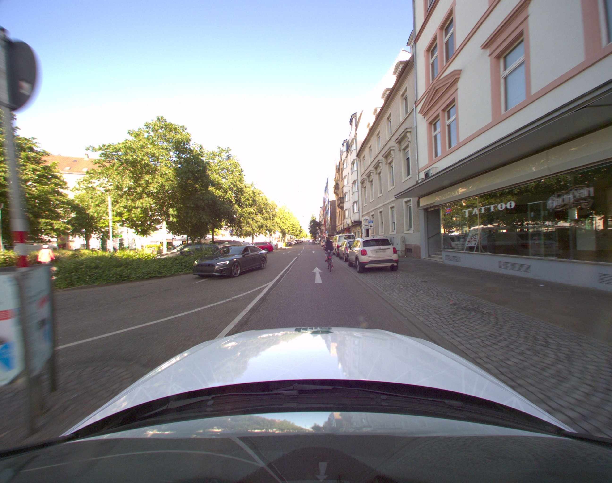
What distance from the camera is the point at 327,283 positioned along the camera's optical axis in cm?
809

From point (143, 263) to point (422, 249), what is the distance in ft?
47.4

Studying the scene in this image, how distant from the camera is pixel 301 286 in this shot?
7.47m

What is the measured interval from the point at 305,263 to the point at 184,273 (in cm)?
711

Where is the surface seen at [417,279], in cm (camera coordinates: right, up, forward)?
(369, -132, 785)

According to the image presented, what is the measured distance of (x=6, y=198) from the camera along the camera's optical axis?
16.9 meters

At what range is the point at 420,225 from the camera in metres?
13.5

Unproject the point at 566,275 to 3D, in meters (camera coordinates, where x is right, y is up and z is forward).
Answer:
(6.49, -0.88, 5.80)

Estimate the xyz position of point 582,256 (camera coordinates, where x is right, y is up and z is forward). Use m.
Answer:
(7.49, -0.45, 6.31)

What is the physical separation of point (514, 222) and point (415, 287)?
35.9 feet

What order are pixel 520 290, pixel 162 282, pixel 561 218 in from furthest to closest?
pixel 561 218 → pixel 162 282 → pixel 520 290

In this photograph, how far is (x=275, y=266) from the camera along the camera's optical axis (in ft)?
44.2

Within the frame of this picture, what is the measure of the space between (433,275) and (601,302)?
4140mm

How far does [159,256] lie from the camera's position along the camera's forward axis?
1172 centimetres

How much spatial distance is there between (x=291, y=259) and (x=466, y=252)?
39.4 ft

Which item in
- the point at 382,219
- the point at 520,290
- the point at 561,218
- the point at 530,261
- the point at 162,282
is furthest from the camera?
the point at 382,219

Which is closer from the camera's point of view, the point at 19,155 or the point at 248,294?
the point at 19,155

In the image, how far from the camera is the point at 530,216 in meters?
13.0

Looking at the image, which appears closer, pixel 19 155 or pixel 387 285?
pixel 19 155

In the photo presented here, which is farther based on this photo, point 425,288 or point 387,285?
point 387,285

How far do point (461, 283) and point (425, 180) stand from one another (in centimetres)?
492

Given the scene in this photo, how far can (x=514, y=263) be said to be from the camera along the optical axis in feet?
23.8

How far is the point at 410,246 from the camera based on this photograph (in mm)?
14951
